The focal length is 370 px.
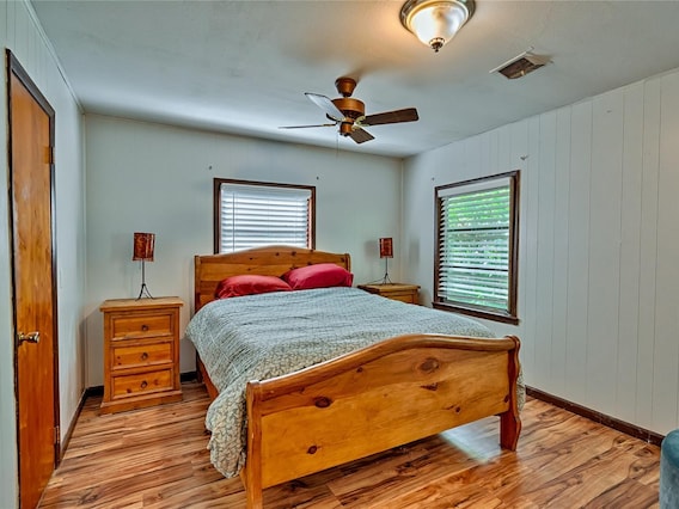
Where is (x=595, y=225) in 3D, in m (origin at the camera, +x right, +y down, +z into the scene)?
(1.99, -0.23, 2.79)

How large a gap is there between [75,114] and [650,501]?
15.1ft

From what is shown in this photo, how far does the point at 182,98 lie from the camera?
2.97 meters

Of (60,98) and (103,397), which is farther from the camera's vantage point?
(103,397)

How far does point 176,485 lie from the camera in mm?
2099

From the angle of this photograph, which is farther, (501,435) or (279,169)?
(279,169)

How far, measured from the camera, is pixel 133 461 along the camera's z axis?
7.69ft

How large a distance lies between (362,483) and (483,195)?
2917mm

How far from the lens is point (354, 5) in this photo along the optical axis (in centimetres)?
174

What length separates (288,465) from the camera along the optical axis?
1758mm

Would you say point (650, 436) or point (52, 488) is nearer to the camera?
point (52, 488)

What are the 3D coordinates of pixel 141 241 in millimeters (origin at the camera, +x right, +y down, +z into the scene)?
(-1721, -111, 3303)

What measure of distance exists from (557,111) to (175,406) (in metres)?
4.05

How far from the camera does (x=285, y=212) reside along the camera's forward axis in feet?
13.9

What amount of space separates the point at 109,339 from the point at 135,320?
0.75ft

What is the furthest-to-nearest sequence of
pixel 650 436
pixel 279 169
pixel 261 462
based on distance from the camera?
1. pixel 279 169
2. pixel 650 436
3. pixel 261 462

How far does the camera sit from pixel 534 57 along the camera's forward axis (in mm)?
2169

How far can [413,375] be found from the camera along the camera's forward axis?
2040mm

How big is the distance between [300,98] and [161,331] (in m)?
2.26

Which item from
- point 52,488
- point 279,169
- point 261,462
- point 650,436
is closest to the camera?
point 261,462

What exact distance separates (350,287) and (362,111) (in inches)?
82.5

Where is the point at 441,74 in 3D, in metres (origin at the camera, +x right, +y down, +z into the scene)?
(0.69, -1.20, 2.44)

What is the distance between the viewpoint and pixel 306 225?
440cm
